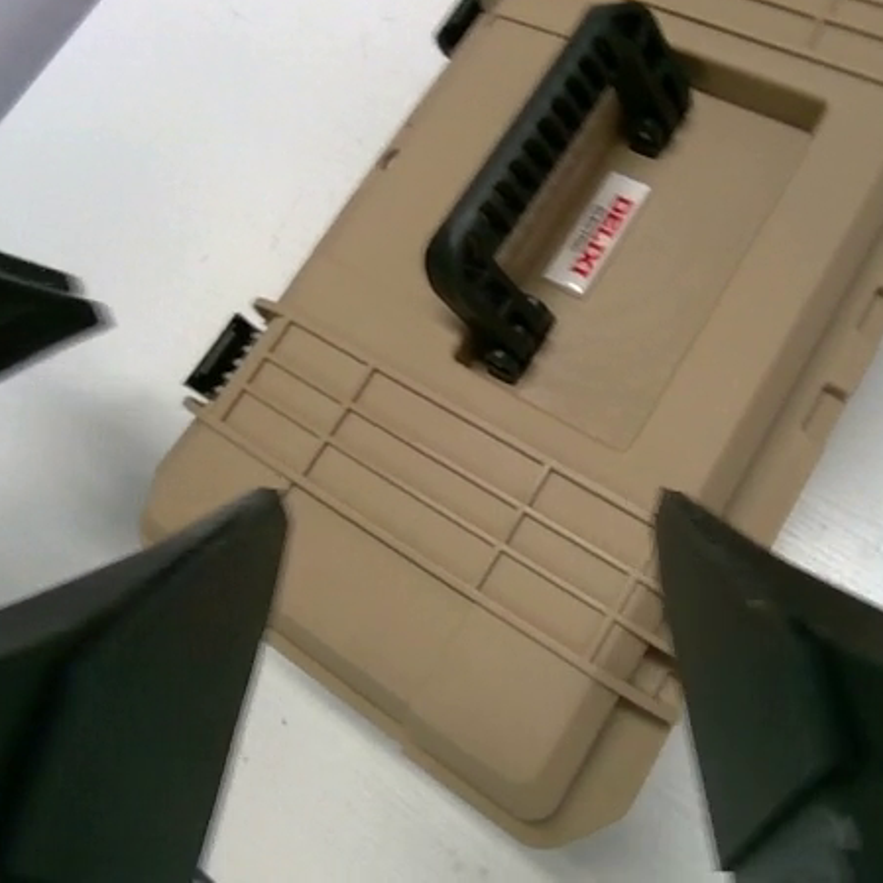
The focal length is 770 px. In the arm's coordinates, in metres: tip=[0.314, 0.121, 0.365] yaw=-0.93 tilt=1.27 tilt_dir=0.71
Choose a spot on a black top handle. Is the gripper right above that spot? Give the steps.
Black top handle: at (616, 52)
Going straight down, the gripper lands at: (574, 608)
Error right in the picture ≈ 0.029 m
Error up in the picture ≈ 0.211 m
Picture right, in the arm's axes = (cos(yaw), sin(yaw)) = (cos(-0.93), sin(-0.93)) = (0.598, -0.802)
Picture up, in the arm's axes = (-sin(yaw), cos(yaw)) = (0.802, 0.598)
Move = error right * picture right + error up * picture up = 0.029 * (0.598, -0.802) + 0.211 * (0.802, 0.598) = (0.187, 0.103) m
New position = tip + move = (0.314, 0.121) + (0.187, 0.103) = (0.501, 0.224) m
Distance to move = sqrt(0.187^2 + 0.103^2) = 0.213 m
Lined up (within 0.02 m)? 0.213 >= 0.02, so no
